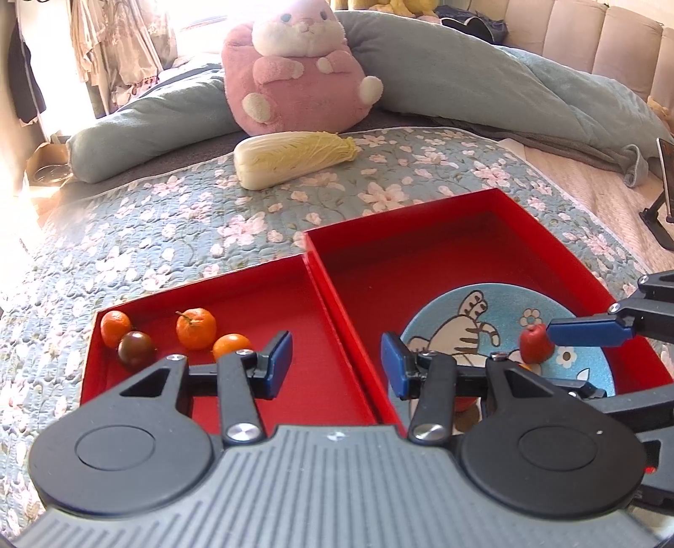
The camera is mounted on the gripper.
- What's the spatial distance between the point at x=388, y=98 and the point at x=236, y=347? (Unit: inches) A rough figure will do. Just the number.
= 27
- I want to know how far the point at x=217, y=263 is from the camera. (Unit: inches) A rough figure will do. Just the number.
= 14
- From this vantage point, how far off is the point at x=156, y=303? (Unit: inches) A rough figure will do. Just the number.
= 11
